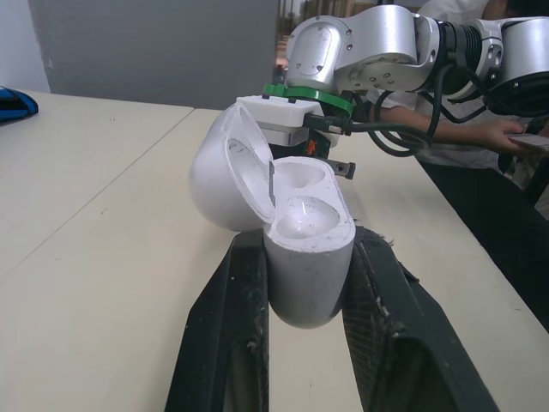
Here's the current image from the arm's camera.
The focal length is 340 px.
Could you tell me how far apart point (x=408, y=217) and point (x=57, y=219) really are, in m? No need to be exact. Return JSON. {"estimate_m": 0.35}
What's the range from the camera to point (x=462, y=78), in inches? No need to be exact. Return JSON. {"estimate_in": 12}
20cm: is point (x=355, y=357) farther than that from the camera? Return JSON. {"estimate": false}
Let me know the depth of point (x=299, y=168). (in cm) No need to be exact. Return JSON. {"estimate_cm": 11}
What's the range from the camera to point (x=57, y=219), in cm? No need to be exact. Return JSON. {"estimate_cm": 32}
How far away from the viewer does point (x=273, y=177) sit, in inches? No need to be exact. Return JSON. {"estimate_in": 4}
